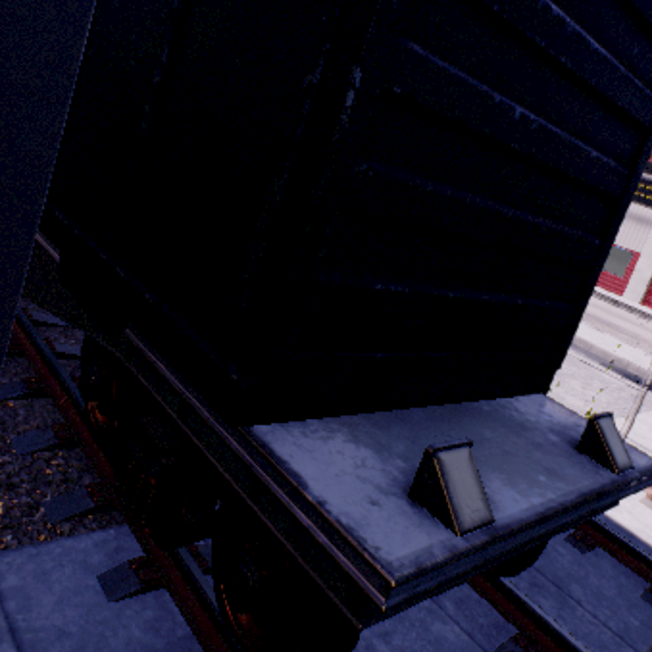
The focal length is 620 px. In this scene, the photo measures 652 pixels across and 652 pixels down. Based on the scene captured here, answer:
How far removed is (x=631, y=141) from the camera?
13.4 ft

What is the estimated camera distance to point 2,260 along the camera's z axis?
138 centimetres

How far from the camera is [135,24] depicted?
3.74m

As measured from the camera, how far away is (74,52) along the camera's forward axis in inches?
49.8

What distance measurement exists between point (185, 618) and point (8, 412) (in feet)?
7.90

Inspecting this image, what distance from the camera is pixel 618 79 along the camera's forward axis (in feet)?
11.7

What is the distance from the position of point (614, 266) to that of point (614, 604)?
3112 centimetres

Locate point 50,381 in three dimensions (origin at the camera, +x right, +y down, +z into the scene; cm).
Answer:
(-230, 43, 547)

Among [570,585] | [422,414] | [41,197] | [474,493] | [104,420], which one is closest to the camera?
[41,197]

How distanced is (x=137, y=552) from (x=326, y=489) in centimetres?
207

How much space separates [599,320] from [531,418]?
2038 cm

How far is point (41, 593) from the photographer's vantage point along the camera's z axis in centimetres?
362

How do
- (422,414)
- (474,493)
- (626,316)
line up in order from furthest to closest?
(626,316), (422,414), (474,493)

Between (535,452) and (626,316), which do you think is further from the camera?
(626,316)

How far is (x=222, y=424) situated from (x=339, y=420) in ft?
1.97

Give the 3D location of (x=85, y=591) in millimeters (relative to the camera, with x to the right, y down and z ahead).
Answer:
(-1320, 1448, 3724)

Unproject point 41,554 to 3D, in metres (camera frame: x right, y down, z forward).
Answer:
(-1.63, 1.29, 3.87)

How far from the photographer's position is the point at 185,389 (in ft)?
10.5

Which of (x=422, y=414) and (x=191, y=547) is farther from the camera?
(x=191, y=547)

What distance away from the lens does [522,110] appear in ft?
10.2

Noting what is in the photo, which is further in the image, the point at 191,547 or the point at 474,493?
the point at 191,547

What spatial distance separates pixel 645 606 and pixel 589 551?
0.65 meters

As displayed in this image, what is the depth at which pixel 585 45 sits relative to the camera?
3.20 metres
